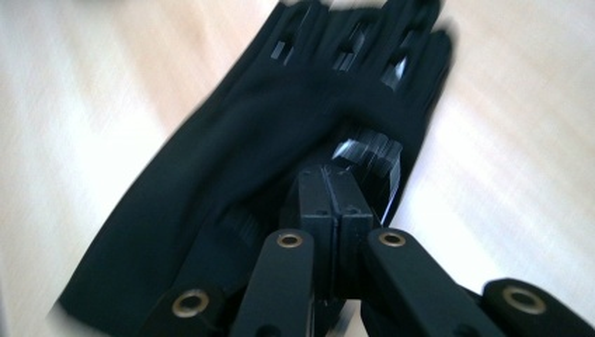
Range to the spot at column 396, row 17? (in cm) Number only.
17.1

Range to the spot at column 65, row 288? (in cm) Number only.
10.1

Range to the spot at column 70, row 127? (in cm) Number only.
15.1

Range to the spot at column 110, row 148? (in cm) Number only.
14.5

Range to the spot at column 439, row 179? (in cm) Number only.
13.5

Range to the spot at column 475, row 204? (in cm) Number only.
13.0

